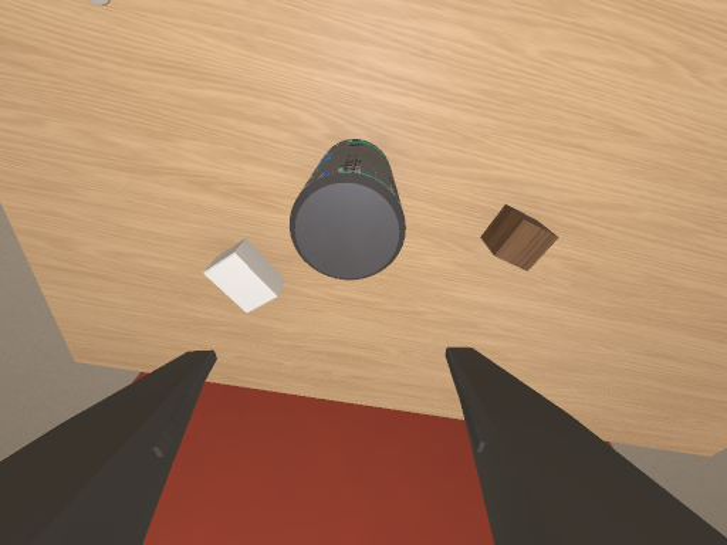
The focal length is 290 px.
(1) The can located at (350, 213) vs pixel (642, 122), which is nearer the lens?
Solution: can located at (350, 213)
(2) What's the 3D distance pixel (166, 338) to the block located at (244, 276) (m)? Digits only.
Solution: 0.190
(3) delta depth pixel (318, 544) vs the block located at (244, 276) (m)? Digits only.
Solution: 0.151
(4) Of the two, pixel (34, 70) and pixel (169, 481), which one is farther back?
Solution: pixel (169, 481)
